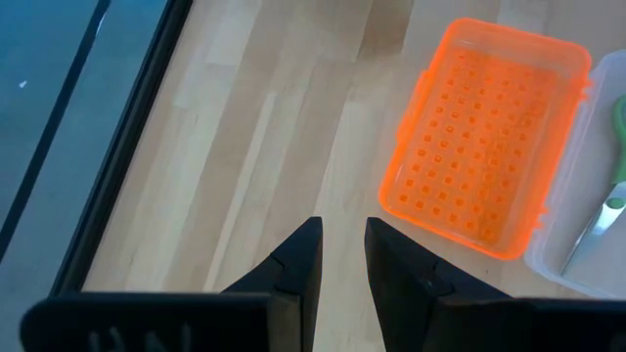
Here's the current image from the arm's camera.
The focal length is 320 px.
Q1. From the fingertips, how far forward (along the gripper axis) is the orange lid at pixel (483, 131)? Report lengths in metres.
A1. 0.220

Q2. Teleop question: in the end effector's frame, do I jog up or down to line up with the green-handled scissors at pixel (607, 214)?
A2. down

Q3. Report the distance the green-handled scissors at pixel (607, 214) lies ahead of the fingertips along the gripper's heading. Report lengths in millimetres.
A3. 162

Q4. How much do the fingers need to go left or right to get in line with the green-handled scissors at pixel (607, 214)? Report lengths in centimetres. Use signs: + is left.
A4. -25.6

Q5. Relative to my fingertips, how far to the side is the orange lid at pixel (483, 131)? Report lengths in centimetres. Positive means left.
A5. -15.9

